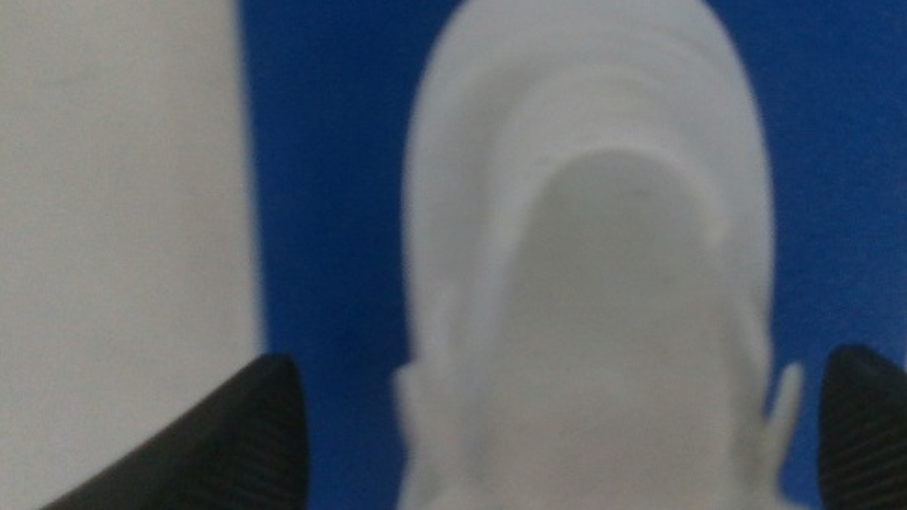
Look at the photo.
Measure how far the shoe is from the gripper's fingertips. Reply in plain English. It measures 27mm.
